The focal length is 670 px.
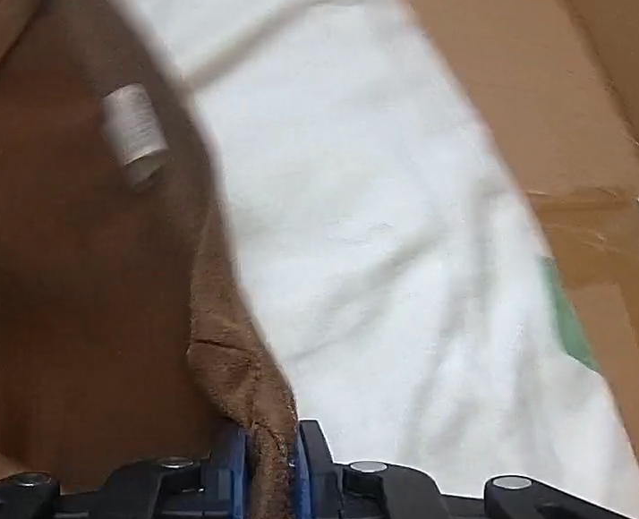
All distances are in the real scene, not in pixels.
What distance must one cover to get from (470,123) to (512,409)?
11.1 cm

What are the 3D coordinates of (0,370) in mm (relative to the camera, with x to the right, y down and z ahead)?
(-82, 28, 156)

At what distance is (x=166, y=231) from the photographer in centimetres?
17.7

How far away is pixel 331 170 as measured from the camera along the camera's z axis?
0.218 meters

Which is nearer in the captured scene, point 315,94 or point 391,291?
point 391,291

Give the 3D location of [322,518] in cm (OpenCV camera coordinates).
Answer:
(0.1, 3.6, 8.7)

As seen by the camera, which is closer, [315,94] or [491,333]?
[491,333]

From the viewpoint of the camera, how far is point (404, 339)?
7.67 inches

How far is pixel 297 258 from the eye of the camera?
202 mm

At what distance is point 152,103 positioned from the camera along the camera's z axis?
0.638 feet

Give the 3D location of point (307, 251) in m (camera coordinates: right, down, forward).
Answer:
(-0.004, -0.002, 0.203)

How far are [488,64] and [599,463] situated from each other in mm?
182

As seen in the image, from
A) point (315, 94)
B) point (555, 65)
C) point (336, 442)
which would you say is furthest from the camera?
point (555, 65)

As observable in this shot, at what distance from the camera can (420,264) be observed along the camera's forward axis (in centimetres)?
20.6

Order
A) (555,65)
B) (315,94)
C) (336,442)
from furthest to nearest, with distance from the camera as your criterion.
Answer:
(555,65) → (315,94) → (336,442)

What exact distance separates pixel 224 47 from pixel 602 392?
7.10 inches

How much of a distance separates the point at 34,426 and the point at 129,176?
7.6 centimetres

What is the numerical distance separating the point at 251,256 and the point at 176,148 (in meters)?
0.039

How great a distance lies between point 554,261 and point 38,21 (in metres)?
0.209

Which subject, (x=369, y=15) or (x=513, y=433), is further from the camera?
(x=369, y=15)

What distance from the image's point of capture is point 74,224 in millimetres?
178

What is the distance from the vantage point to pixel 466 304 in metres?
0.203

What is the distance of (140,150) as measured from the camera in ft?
0.615
